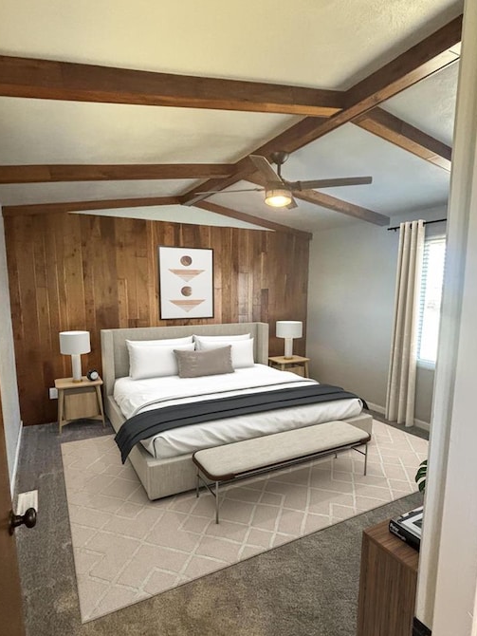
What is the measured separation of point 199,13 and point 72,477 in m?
3.13

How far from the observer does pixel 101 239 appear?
441cm

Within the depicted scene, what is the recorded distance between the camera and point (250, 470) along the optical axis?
2.40 meters

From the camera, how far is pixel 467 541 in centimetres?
65

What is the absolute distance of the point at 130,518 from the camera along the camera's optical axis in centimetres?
245

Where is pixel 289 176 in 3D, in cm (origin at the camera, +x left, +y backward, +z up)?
(-49, -371, 135)

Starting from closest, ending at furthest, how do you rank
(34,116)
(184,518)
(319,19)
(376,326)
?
(319,19)
(34,116)
(184,518)
(376,326)

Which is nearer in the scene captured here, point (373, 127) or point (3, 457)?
point (3, 457)

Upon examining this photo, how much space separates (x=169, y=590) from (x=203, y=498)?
88 cm

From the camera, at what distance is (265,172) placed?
8.69ft

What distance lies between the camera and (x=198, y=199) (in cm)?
432

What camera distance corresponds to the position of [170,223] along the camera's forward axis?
15.7 feet

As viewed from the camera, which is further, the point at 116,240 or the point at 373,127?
the point at 116,240

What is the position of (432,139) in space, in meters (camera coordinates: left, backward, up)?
(-1.35, -2.70, 1.23)

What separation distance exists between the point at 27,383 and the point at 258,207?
11.2 ft

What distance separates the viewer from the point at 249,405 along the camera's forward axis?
314 cm

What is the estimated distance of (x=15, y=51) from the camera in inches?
61.0

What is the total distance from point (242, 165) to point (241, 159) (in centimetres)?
5

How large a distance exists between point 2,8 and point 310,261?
16.2 feet

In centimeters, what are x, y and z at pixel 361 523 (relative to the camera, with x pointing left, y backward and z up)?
(-83, -243, -138)

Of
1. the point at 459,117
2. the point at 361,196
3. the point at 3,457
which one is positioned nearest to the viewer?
the point at 459,117

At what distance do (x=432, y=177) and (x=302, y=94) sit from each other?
6.03ft

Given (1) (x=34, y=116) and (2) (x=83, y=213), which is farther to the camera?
(2) (x=83, y=213)
